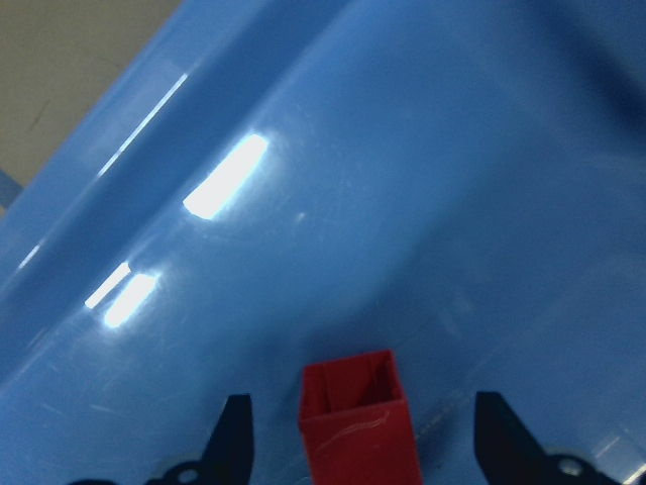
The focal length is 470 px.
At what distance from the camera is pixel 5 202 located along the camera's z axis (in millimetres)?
147

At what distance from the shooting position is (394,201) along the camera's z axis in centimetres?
14.8

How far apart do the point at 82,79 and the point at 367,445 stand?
0.132 metres

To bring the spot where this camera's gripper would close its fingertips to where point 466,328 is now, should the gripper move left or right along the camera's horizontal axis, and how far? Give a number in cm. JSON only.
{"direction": "right", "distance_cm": 3.5}

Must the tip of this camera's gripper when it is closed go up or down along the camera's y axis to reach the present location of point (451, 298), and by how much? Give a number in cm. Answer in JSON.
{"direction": "up", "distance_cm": 3.9}

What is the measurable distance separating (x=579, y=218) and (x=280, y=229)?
0.314 ft

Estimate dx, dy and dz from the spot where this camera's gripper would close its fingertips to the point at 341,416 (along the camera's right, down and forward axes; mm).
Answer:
(-8, -10, -32)

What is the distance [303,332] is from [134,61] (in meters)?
0.095

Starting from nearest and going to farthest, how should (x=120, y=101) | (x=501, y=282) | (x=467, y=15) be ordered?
(x=120, y=101) → (x=467, y=15) → (x=501, y=282)

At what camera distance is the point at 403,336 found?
0.159 meters

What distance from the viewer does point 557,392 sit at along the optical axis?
164 millimetres

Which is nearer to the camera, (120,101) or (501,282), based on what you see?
(120,101)

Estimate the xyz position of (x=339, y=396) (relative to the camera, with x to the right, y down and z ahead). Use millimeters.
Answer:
(4, 49, 149)

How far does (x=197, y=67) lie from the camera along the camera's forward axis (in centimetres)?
11.5

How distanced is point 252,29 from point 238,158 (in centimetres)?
3.8

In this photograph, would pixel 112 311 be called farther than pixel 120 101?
Yes

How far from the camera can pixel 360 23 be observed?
135mm

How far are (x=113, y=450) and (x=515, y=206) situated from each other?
0.163 meters

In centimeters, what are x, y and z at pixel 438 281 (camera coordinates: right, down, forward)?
(3.7, 1.2, 15.4)

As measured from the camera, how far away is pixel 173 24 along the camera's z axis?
11.0 centimetres

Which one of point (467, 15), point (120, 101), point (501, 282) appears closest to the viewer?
point (120, 101)

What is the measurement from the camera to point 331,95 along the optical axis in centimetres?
14.0

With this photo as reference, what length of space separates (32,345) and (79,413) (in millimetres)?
30

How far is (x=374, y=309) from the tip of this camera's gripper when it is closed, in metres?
0.036

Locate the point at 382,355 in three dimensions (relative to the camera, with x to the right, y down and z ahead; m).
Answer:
(0.018, 0.036, 0.153)

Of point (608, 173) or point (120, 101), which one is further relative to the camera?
point (608, 173)

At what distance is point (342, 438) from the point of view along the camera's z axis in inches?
4.91
